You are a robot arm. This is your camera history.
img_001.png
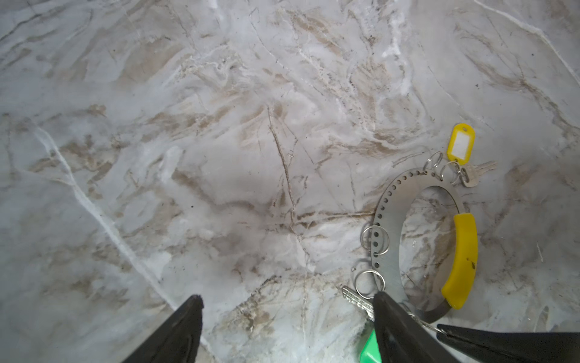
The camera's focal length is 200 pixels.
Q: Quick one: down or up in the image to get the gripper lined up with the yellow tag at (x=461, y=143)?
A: up
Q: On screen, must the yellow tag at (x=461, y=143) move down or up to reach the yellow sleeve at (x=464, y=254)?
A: down
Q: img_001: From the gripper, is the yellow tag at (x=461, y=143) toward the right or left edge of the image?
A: right
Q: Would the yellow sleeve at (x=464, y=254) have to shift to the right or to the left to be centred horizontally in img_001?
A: left
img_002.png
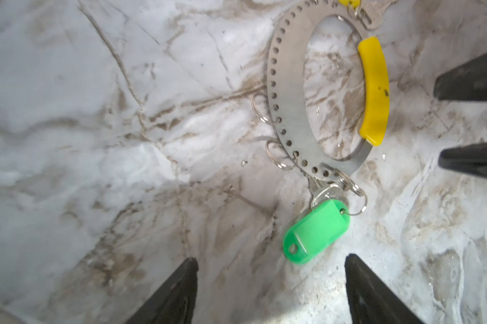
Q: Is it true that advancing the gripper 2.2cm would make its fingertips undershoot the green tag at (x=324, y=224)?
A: yes
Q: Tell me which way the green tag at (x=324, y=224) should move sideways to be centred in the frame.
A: left
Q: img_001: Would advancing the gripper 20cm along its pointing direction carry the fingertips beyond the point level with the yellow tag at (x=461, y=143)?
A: yes
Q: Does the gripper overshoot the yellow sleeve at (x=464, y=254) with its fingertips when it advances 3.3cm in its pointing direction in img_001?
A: no
